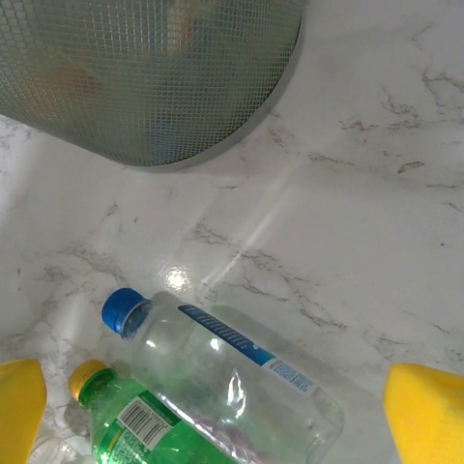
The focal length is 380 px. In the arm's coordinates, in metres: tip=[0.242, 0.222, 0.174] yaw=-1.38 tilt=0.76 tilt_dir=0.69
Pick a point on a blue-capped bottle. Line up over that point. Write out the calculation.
Blue-capped bottle: pixel (258, 408)
Going straight down, the gripper lands at: (322, 344)
Gap right in the picture ~ -0.030 m
Gap up in the picture ~ -0.032 m
Picture right, in the arm's axes = (cos(yaw), sin(yaw)) = (cos(-1.38), sin(-1.38)) = (0.190, -0.982)
Picture up, in the arm's axes = (-sin(yaw), cos(yaw)) = (0.982, 0.190)
Move = gap right * picture right + gap up * picture up = -0.030 * (0.190, -0.982) + (-0.032) * (0.982, 0.190) = (-0.037, 0.023) m
New position = tip + move = (0.242, 0.222) + (-0.037, 0.023) = (0.205, 0.245) m
Distance to move = sqrt((-0.037)**2 + 0.023**2) = 0.044 m
Lined up before the move (within 0.02 m)? 0.044 >= 0.02, so no
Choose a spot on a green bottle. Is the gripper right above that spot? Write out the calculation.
Green bottle: pixel (133, 429)
Going straight down, the gripper lands at: (322, 344)
Gap right in the picture ~ -0.100 m
Gap up in the picture ~ -0.047 m
Picture right, in the arm's axes = (cos(yaw), sin(yaw)) = (cos(-1.38), sin(-1.38)) = (0.190, -0.982)
Picture up, in the arm's axes = (-sin(yaw), cos(yaw)) = (0.982, 0.190)
Move = gap right * picture right + gap up * picture up = -0.100 * (0.190, -0.982) + (-0.047) * (0.982, 0.190) = (-0.065, 0.089) m
New position = tip + move = (0.242, 0.222) + (-0.065, 0.089) = (0.177, 0.311) m
Distance to move = sqrt((-0.065)**2 + 0.089**2) = 0.110 m
Lined up (within 0.02 m)? 0.110 >= 0.02, so no
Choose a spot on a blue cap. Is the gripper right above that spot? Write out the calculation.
Blue cap: pixel (126, 299)
Going straight down, the gripper lands at: (322, 344)
Gap right in the picture ~ -0.122 m
Gap up in the picture ~ 0.029 m
Picture right, in the arm's axes = (cos(yaw), sin(yaw)) = (cos(-1.38), sin(-1.38)) = (0.190, -0.982)
Picture up, in the arm's axes = (-sin(yaw), cos(yaw)) = (0.982, 0.190)
Move = gap right * picture right + gap up * picture up = -0.122 * (0.190, -0.982) + 0.029 * (0.982, 0.190) = (0.005, 0.125) m
New position = tip + move = (0.242, 0.222) + (0.005, 0.125) = (0.247, 0.347) m
Distance to move = sqrt(0.005**2 + 0.125**2) = 0.125 m
Lined up (within 0.02 m)? 0.125 >= 0.02, so no
